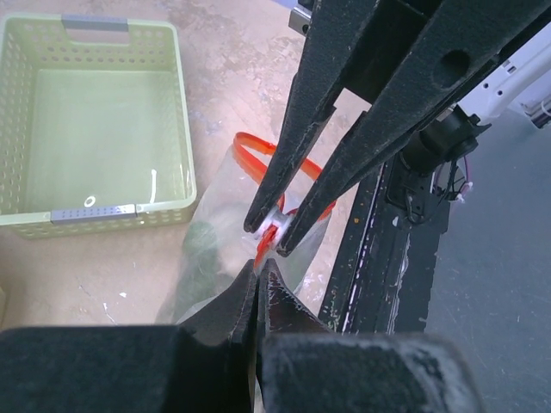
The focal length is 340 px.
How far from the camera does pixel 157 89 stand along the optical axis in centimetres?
52.0

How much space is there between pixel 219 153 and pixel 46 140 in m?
0.232

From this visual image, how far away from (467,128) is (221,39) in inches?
17.25

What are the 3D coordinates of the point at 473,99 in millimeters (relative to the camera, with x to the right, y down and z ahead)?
(246, -140, 422)

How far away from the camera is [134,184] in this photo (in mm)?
449

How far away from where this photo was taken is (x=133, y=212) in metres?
0.349

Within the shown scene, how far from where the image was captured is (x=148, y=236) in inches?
16.81

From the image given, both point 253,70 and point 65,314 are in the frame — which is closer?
point 65,314

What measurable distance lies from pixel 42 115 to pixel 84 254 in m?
0.214

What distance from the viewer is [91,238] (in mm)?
409

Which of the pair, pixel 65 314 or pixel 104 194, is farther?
pixel 104 194

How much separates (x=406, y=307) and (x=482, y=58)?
17.16 inches

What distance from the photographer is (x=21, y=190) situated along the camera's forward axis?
15.77 inches

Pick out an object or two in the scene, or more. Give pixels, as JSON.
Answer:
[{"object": "pale green mesh basket", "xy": [95, 213]}, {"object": "red zipper", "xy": [244, 141]}]

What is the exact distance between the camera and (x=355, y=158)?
0.336ft

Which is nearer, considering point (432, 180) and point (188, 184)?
point (188, 184)

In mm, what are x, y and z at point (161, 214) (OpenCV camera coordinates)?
(-138, 6, 390)

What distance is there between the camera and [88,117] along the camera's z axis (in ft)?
1.553
